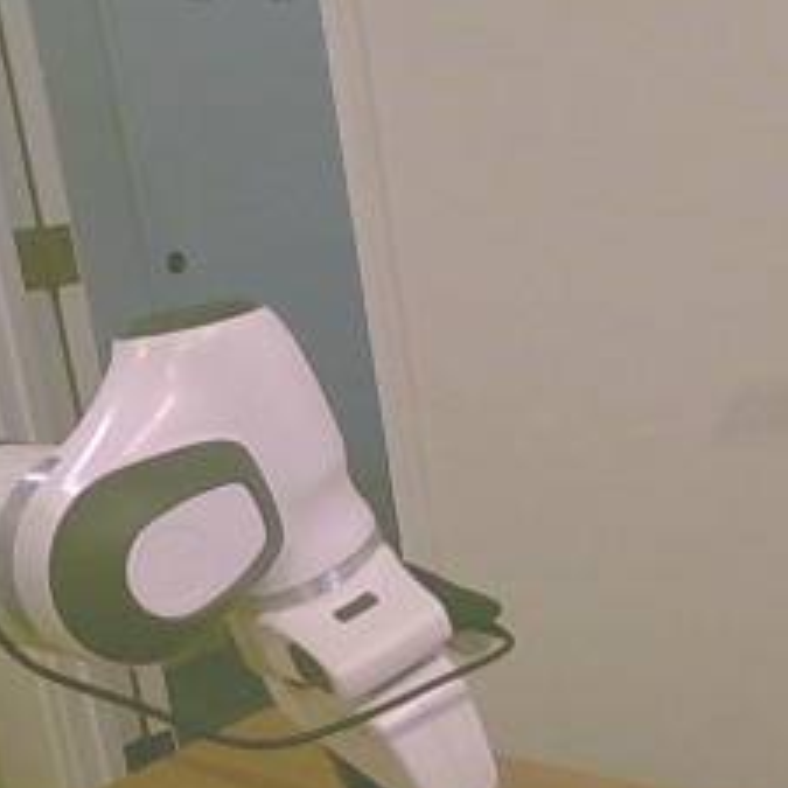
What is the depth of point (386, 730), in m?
0.625
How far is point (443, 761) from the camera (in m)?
0.637
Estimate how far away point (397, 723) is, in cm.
62.7
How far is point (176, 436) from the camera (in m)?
0.592
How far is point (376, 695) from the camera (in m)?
0.632
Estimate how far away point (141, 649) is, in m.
0.576
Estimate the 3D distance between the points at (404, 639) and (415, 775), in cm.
6.3
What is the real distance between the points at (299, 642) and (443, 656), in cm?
6.7
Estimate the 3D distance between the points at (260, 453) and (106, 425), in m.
0.068
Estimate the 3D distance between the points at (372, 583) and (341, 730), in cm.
9.6
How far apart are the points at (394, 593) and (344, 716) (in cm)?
8.2
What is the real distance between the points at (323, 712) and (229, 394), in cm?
19.6
